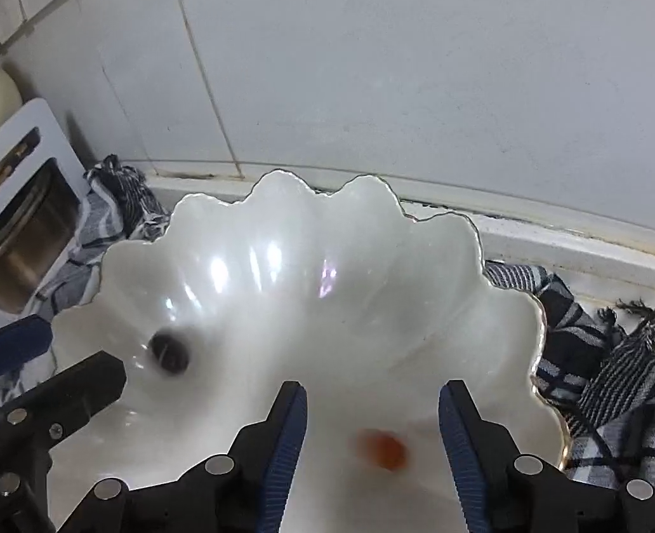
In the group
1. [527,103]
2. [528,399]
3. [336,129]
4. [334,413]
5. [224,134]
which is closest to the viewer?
[528,399]

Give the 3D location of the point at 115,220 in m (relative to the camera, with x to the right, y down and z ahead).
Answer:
(-0.195, -0.043, 0.318)

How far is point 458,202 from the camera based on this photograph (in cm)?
24.0

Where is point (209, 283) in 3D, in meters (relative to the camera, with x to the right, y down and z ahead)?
(-0.080, 0.010, 0.256)

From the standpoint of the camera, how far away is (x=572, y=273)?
21.8 cm

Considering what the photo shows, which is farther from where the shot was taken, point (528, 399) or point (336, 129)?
point (336, 129)

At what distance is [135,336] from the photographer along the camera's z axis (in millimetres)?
238

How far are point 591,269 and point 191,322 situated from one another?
0.27 meters

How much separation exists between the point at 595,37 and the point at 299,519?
10.90 inches

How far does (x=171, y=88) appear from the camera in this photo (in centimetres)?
25.4

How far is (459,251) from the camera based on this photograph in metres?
0.20

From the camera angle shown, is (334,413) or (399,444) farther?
(334,413)

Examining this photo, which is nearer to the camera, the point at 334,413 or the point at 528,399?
the point at 528,399

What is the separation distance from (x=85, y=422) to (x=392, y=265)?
18.2cm

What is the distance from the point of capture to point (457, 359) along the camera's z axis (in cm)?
19.6

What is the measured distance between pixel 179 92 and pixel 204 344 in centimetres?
18.0

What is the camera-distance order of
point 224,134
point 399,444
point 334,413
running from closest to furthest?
point 399,444, point 334,413, point 224,134

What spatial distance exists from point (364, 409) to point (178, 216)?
0.17 meters

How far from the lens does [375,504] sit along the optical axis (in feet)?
0.55

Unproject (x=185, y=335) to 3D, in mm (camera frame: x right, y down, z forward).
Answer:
(-97, 45, 249)

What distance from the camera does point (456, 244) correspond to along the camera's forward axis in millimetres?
201

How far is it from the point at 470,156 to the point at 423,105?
4.1cm

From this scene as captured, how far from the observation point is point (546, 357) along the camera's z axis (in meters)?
0.19
